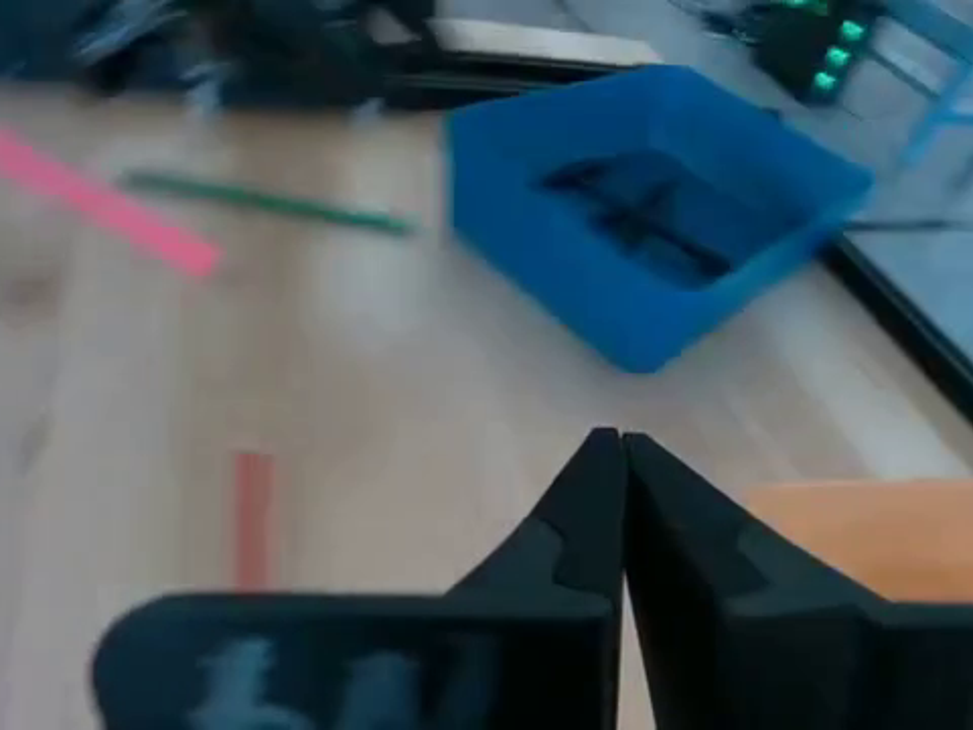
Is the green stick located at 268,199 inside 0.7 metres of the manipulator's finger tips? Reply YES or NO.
YES
